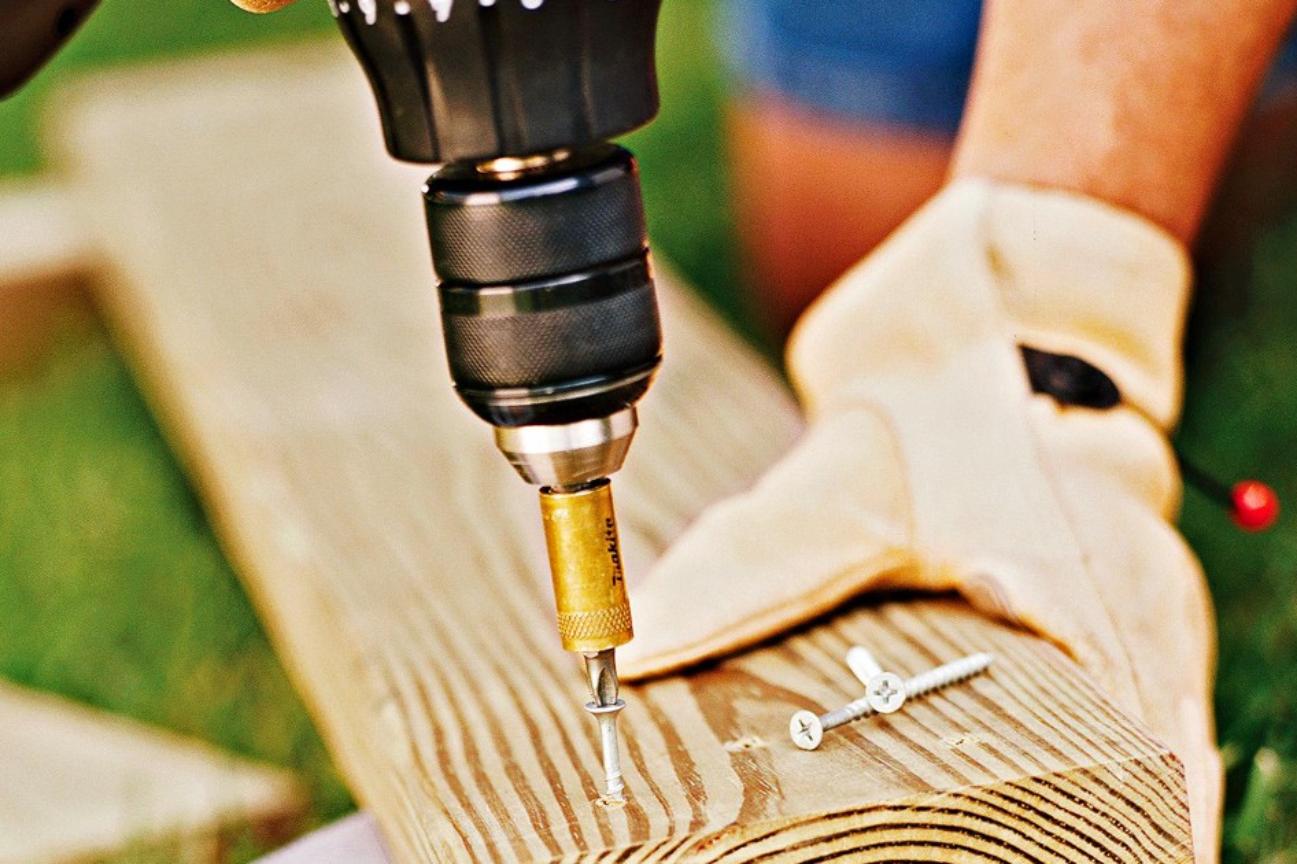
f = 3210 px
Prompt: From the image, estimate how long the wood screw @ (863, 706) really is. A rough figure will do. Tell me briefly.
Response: close to 4 centimetres

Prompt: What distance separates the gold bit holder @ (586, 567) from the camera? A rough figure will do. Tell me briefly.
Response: About 60 centimetres.

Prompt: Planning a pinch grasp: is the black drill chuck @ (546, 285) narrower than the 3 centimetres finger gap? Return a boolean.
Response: false

